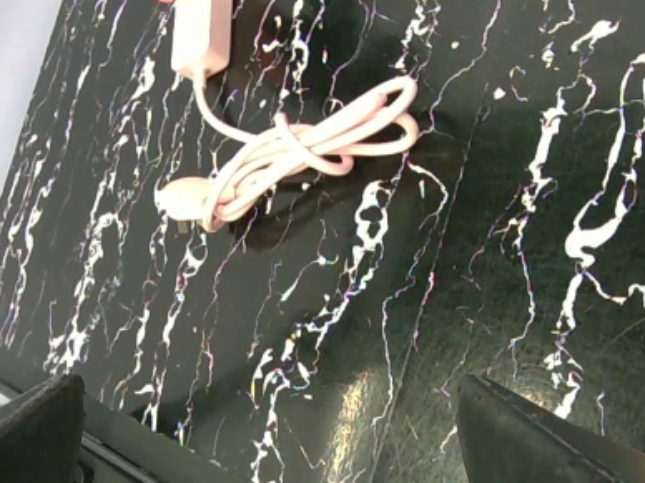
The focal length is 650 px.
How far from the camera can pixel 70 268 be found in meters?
0.61

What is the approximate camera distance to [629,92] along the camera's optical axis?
0.33 m

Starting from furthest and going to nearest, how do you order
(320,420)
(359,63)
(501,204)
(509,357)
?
(359,63), (320,420), (501,204), (509,357)

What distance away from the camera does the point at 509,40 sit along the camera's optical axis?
1.247ft

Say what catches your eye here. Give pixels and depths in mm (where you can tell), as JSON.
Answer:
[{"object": "coiled pink cord", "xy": [310, 136]}, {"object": "plug", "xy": [180, 198], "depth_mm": 451}]

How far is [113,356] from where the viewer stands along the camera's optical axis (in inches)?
20.68

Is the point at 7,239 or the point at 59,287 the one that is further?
the point at 7,239

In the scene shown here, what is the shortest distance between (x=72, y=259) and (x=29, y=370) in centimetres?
11.8

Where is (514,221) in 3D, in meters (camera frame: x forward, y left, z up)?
(0.344, -0.098, 0.010)

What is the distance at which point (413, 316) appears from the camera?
36.4cm

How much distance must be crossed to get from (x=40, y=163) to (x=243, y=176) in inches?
14.78

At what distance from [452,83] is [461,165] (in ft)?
0.17

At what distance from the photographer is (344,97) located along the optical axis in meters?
0.45

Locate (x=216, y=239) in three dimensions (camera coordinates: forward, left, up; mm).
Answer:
(485, 79, 1)

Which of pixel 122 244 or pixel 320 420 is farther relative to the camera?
pixel 122 244

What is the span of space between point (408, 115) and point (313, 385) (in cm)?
16.7

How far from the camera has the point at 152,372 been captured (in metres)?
0.49

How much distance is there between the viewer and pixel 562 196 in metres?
0.33
